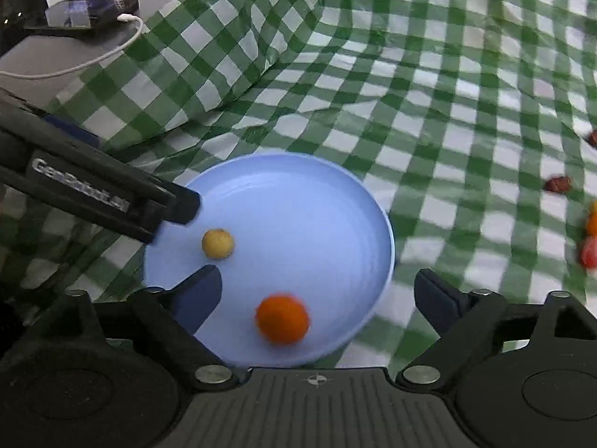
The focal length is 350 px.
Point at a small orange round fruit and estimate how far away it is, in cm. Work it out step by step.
Pixel: (282, 319)
Edge pixels: (255, 324), (309, 315)
Span in pixels = sqrt((309 - 255)**2 + (324 - 315)**2) = 55 px
Real span ~ 3.7 cm
Depth = focal length * real span / span in pixels = 350 * 3.7 / 55 = 23.5 cm
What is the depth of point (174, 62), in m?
0.344
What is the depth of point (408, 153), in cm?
37.0
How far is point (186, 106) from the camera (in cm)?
34.9
